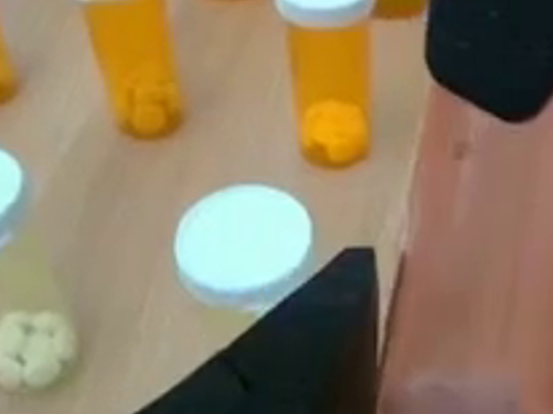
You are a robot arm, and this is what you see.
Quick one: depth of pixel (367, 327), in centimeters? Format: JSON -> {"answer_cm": 8.8}
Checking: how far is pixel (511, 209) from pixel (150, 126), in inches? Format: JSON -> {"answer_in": 7.8}
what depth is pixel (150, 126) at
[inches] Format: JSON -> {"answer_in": 10.8}
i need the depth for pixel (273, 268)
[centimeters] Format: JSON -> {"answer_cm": 16.4}
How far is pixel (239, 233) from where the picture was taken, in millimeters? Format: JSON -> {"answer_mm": 169}
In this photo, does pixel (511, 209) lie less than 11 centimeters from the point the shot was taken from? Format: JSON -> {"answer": true}
